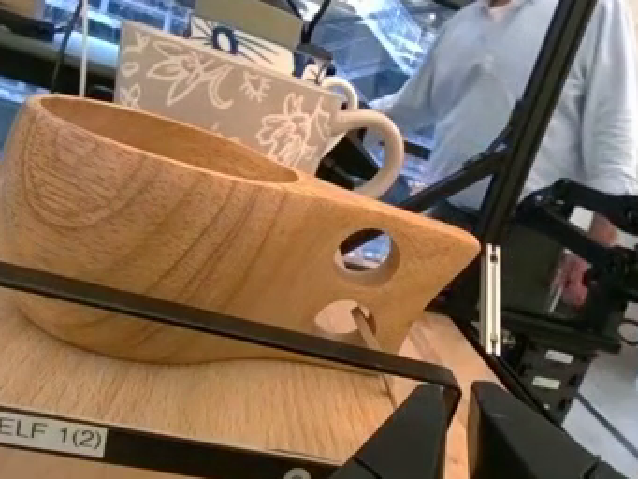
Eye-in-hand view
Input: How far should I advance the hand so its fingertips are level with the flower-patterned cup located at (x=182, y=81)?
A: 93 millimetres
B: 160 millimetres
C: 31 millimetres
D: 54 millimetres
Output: B: 160 millimetres
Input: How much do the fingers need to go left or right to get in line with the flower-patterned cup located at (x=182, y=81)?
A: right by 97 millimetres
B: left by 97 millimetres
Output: B: left by 97 millimetres
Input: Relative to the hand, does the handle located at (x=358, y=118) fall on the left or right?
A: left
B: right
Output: A: left
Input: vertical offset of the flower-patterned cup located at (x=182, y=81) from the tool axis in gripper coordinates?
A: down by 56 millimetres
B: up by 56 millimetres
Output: B: up by 56 millimetres
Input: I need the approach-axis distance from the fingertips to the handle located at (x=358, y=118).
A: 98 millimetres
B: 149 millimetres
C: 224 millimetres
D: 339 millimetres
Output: C: 224 millimetres
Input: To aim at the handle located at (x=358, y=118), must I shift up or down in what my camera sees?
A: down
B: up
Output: B: up
